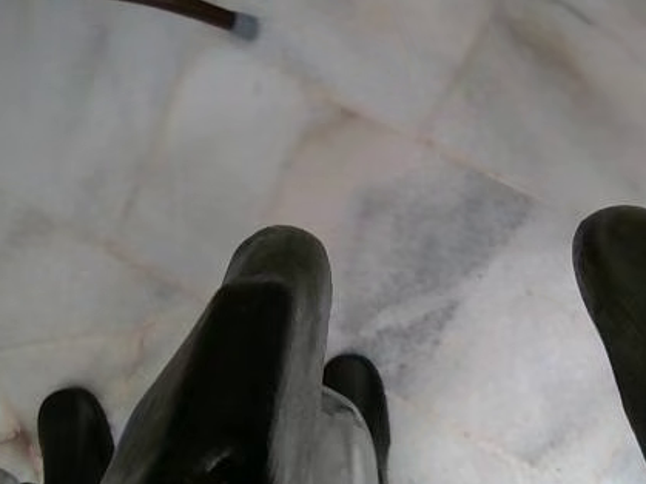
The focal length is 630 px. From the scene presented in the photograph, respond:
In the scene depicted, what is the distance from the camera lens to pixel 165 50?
71.2cm

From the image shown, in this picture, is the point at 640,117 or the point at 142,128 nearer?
the point at 640,117

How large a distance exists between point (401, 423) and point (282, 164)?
30.1cm

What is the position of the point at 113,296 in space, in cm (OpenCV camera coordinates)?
(-22.4, 5.9, 69.4)

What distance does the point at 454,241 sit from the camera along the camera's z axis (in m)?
0.640

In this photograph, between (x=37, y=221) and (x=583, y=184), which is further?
(x=37, y=221)

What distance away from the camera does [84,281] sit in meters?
0.701

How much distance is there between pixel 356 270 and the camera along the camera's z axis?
65.3 centimetres

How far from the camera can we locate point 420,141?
0.655m

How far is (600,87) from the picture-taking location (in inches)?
24.87

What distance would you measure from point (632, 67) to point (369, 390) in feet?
1.453

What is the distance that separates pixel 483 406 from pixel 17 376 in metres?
0.499

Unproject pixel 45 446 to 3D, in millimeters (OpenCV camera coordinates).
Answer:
(-279, 208, 660)

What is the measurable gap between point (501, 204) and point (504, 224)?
2.2cm

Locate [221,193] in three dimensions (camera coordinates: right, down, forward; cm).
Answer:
(-10.8, -5.3, 68.5)

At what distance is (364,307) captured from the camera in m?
0.648

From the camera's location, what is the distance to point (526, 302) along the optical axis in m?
0.623

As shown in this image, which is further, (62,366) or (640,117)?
(62,366)

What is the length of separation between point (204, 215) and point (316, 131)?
0.152m

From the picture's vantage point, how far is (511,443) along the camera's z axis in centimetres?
61.4

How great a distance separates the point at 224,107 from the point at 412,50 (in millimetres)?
216
